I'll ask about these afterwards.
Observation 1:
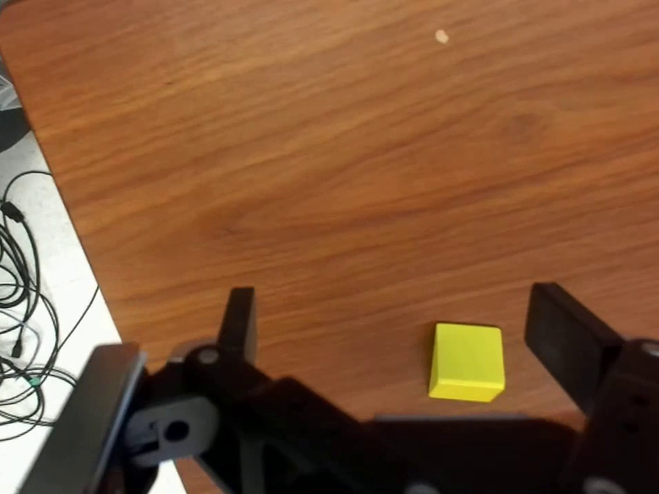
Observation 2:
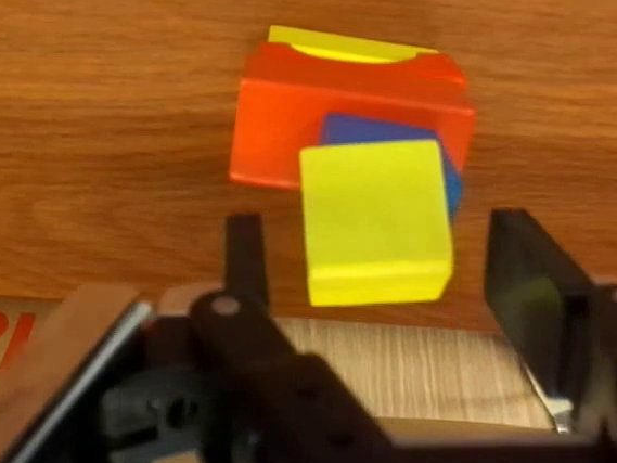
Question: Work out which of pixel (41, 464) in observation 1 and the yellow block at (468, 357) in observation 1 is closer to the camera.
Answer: That's pixel (41, 464) in observation 1.

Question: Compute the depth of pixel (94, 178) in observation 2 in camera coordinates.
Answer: Close to 12.3 in.

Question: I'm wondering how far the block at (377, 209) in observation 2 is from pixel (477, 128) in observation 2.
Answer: That's roughly 5.7 in.

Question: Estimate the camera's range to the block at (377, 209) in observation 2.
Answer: The depth is 6.8 in.

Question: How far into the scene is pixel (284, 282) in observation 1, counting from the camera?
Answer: The camera is 9.9 in from pixel (284, 282) in observation 1.

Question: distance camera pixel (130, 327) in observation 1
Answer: Somewhere near 10.5 in.

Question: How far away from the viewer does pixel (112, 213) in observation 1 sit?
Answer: Looks like 9.8 in.

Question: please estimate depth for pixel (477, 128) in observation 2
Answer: It's 12.0 in away.

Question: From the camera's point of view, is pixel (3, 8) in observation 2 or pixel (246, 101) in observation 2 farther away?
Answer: Farther: pixel (3, 8) in observation 2

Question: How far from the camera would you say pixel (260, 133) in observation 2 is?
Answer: 8.1 in or so.

